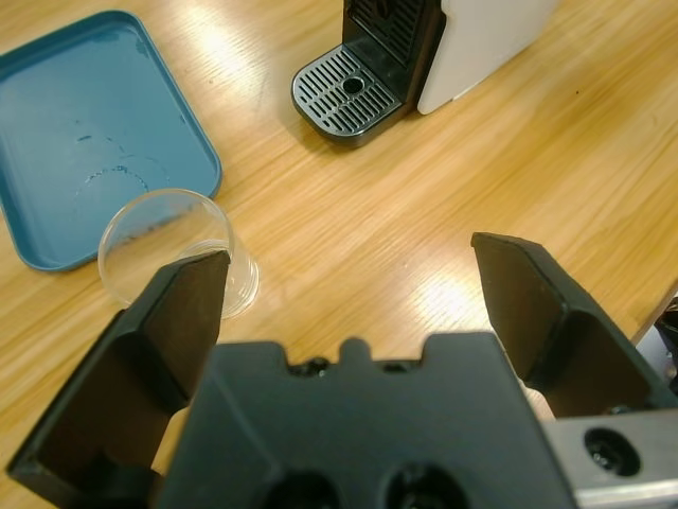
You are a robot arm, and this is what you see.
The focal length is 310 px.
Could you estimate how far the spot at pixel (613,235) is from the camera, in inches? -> 11.4 in
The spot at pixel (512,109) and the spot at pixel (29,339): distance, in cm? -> 46.9 cm
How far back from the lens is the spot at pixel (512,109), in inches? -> 12.5 in
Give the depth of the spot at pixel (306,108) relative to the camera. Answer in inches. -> 10.6 in
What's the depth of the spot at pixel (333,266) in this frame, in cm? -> 26.5 cm
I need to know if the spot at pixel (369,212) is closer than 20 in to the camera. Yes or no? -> Yes
